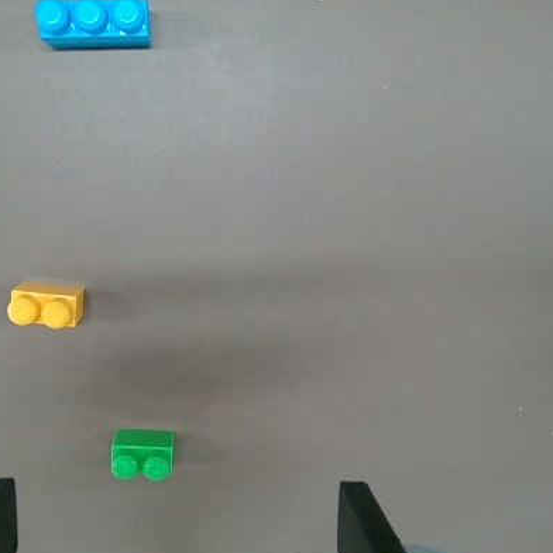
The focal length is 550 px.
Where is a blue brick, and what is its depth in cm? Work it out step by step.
Location: (89, 20)
Edge pixels: (37, 22), (148, 22)
Size in pixels = 148 − 37 = 111 px
True size ≈ 9.4 cm
Depth = focal length × true size / size in pixels = 550 × 9.4 / 111 = 46.6 cm
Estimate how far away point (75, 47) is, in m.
0.505
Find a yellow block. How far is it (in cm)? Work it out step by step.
Location: (35, 302)
Edge pixels: (10, 302), (82, 309)
Size in pixels = √((82 − 10)² + (309 − 302)²) = 72 px
True size ≈ 6.6 cm
Depth = focal length × true size / size in pixels = 550 × 6.6 / 72 = 50.4 cm
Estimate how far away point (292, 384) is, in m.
0.592
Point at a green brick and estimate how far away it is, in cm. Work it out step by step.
Location: (140, 450)
Edge pixels: (112, 453), (173, 455)
Size in pixels = √((173 − 112)² + (455 − 453)²) = 61 px
True size ≈ 6.2 cm
Depth = focal length × true size / size in pixels = 550 × 6.2 / 61 = 55.9 cm
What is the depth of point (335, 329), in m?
0.579
